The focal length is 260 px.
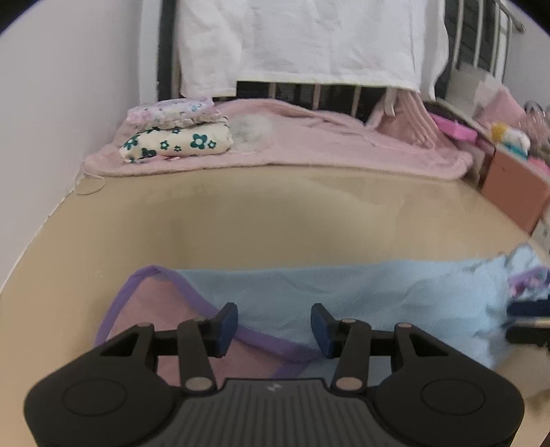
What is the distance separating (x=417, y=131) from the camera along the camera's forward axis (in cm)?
60.0

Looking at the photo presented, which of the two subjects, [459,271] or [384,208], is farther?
[384,208]

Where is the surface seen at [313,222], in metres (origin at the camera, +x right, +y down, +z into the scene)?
(0.042, -0.031, 0.289)

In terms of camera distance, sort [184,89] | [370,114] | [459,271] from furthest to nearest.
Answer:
[370,114] > [184,89] > [459,271]

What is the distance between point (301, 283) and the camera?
0.192 m

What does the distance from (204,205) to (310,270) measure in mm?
162

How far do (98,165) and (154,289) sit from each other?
311 millimetres

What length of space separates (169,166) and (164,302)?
0.850 ft

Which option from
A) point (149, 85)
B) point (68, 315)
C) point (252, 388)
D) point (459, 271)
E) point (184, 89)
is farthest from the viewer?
point (149, 85)

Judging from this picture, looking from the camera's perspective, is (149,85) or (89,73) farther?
(149,85)

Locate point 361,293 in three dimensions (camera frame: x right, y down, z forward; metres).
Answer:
(0.064, 0.032, 0.184)

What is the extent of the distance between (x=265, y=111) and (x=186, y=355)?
2.082 feet

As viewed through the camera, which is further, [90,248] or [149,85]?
[149,85]

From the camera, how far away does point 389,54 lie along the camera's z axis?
484 mm

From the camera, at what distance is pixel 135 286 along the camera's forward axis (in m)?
0.182

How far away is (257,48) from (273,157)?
0.343m

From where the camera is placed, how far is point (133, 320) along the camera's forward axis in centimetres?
16.1

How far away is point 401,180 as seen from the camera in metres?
0.440

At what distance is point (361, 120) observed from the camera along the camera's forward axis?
2.268 feet

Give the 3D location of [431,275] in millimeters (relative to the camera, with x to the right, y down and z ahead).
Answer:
(145, 23, 207)

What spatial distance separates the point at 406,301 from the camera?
0.184m

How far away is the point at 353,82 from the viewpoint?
1.768 feet

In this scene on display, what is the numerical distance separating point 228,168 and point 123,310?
11.08 inches
